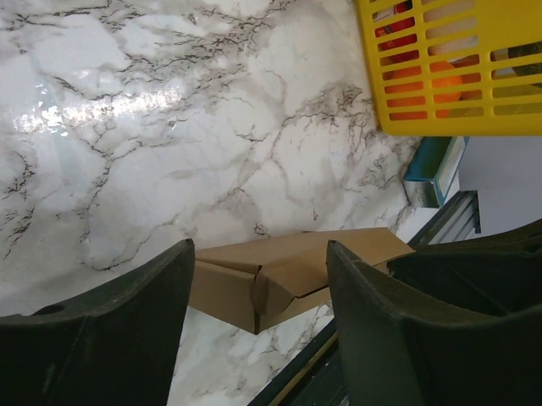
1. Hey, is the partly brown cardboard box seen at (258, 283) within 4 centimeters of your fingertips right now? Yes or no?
Yes
